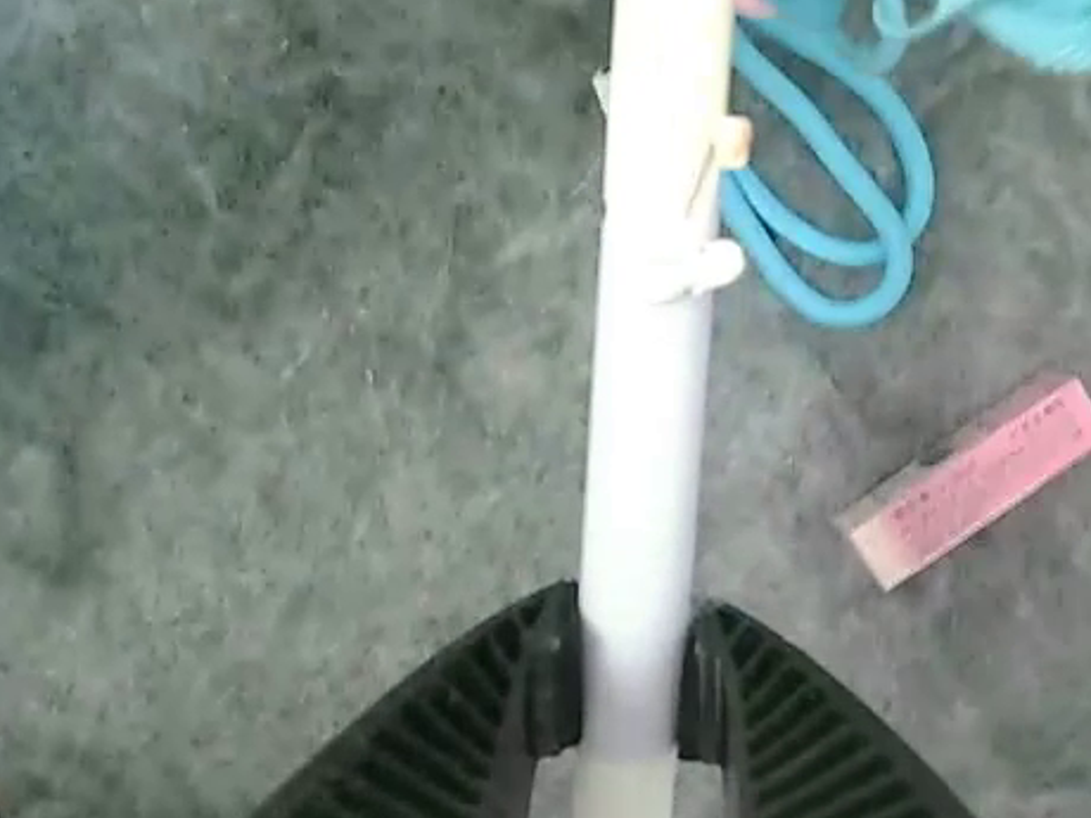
What's the camera depth reading for the white pen at column 658, row 243 in millimetres?

113mm

The pink eraser at column 973, row 482 length in millimetres?

59mm

What's the actual width across the pink eraser at column 973, row 482 in millimetres?

19mm

Give an estimate of the distance between the white pen at column 658, row 243 and the pink eraser at column 973, row 482. Use millimetres.

133mm

